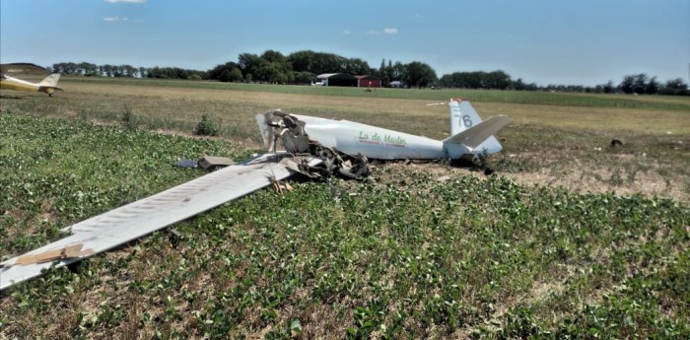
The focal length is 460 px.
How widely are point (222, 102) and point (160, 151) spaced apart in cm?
2971

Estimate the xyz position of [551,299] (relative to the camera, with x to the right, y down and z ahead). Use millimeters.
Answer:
(2029, 1269, 4500)

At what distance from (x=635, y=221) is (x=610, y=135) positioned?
1660 centimetres

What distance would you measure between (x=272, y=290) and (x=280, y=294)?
156 mm

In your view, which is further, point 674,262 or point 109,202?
point 109,202

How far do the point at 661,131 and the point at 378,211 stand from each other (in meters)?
23.4

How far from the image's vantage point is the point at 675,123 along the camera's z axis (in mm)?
29984

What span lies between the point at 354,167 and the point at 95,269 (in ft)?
20.0

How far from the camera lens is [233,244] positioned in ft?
18.3

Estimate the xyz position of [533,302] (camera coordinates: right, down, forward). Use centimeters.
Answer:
(183, 128, 444)

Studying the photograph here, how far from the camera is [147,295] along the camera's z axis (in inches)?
167

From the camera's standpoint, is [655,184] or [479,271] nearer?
[479,271]

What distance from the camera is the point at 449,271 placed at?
4965 mm

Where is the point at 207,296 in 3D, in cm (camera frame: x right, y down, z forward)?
(-128, 118, 427)

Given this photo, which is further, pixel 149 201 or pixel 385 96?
pixel 385 96

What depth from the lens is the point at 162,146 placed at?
12.4m

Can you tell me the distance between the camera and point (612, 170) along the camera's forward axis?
1199 cm

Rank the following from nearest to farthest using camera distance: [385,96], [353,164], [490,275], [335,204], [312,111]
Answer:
1. [490,275]
2. [335,204]
3. [353,164]
4. [312,111]
5. [385,96]

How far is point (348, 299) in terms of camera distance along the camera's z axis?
4.33m

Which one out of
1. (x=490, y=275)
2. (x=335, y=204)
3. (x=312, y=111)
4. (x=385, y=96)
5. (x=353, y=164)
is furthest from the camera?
(x=385, y=96)

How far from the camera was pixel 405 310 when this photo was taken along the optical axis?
414 centimetres

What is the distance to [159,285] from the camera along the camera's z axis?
433 cm

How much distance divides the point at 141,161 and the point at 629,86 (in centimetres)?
6006
